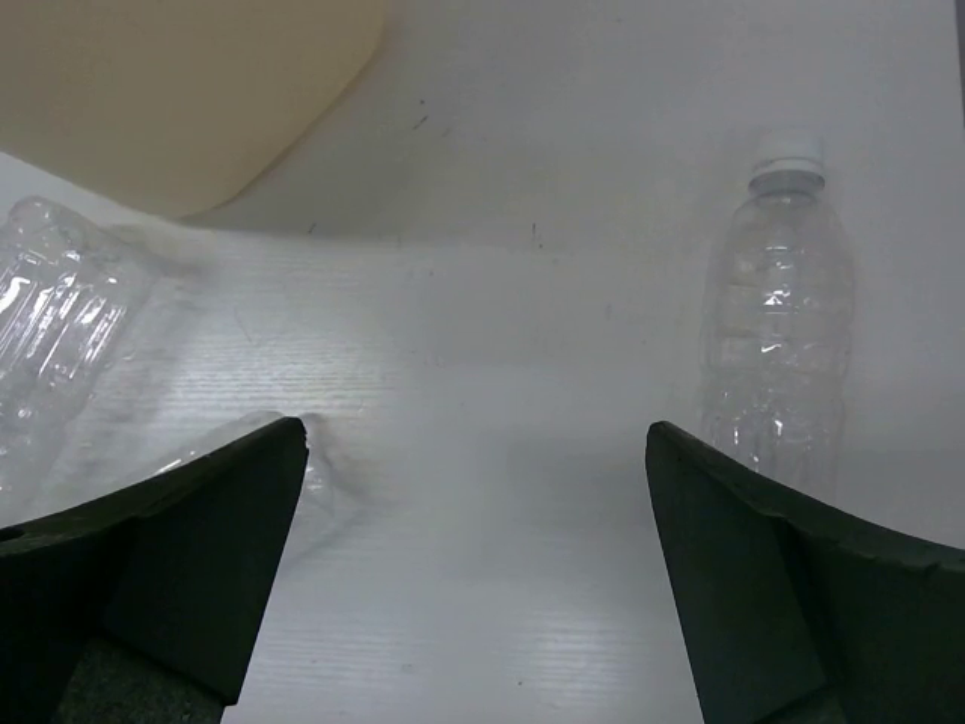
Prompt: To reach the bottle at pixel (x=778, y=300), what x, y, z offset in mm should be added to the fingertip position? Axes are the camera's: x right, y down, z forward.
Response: [152, -48, 156]

